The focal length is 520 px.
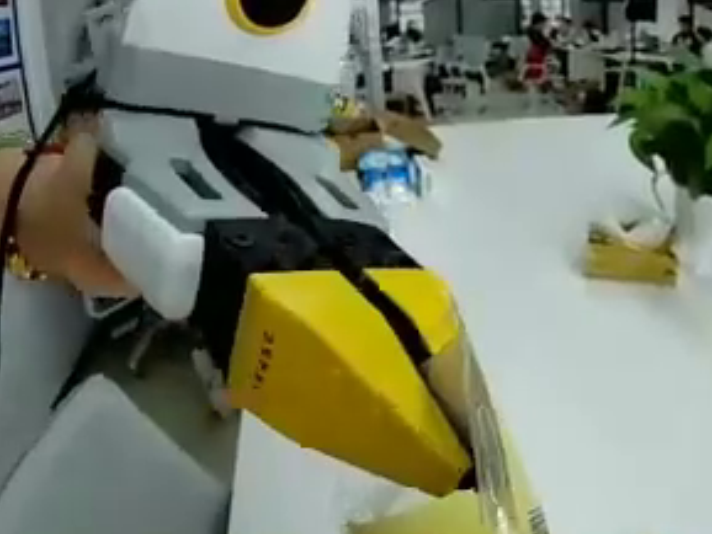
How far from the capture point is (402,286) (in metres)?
0.113

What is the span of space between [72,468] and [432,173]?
3.487 feet

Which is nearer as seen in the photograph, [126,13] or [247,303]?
[247,303]

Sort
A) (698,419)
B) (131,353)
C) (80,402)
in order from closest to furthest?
(80,402) → (698,419) → (131,353)

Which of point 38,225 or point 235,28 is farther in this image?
point 38,225

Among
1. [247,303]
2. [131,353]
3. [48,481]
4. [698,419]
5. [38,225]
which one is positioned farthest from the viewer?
[131,353]

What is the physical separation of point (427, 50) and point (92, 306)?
498.0 cm

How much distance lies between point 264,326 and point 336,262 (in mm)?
30

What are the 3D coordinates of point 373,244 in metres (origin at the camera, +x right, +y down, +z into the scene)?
(0.004, -0.005, 0.127)

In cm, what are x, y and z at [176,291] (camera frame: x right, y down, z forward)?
(-3.8, 0.4, 10.6)

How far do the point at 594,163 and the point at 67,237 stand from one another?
1253mm

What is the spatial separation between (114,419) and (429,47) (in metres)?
6.062

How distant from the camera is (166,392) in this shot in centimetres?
189.7

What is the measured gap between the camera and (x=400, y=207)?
1047mm

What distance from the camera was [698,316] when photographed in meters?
0.550

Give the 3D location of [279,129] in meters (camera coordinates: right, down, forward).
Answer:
(-0.027, -0.047, 0.172)

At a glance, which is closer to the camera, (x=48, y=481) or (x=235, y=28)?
(x=235, y=28)

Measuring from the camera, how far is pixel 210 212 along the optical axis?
10.9cm

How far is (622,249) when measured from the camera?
63.5cm

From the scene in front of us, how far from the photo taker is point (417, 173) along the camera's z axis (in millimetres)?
1144

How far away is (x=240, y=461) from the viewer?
474mm

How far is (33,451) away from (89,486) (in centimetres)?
5.0

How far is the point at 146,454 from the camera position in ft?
1.261
